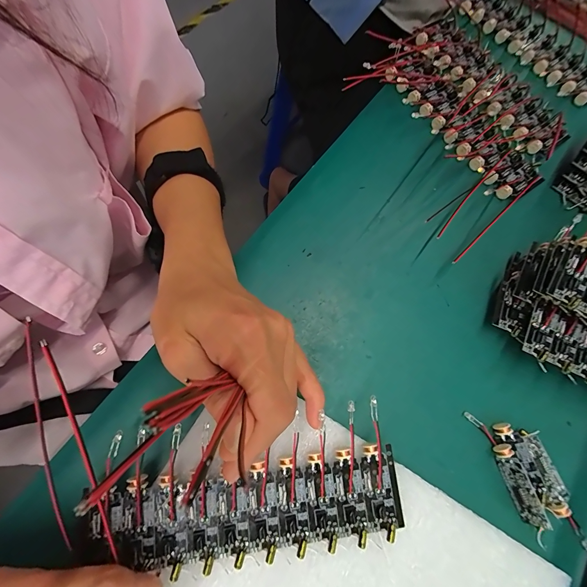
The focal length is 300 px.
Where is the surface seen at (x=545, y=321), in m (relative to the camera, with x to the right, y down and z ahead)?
(0.161, 0.018, 0.193)

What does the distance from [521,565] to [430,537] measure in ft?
0.166

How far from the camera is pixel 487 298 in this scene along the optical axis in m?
0.214

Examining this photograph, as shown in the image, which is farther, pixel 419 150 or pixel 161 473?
pixel 419 150

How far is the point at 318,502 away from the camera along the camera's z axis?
0.162 meters

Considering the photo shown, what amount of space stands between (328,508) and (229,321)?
0.391 feet

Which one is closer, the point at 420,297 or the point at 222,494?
the point at 222,494

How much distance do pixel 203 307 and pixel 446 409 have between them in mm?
168

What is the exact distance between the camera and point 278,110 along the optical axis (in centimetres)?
82.4

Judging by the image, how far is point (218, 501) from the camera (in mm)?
158

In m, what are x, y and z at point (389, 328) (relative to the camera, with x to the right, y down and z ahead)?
(0.068, 0.025, 0.212)

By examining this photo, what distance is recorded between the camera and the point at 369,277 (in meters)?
0.217

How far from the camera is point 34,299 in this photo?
0.186 meters

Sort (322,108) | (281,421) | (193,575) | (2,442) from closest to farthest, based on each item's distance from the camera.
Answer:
(281,421) < (193,575) < (2,442) < (322,108)

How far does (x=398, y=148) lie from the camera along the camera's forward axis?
0.256m

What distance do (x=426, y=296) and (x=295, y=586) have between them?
186 mm

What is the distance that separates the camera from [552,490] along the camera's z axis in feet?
0.585

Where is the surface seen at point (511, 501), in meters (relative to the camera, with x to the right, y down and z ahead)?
(0.131, 0.125, 0.181)

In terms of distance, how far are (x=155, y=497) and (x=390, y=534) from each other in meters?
0.124

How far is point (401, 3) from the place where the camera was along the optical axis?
1.829ft

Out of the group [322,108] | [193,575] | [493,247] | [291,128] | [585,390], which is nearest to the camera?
[193,575]

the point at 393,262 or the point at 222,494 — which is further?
the point at 393,262

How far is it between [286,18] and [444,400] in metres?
0.691
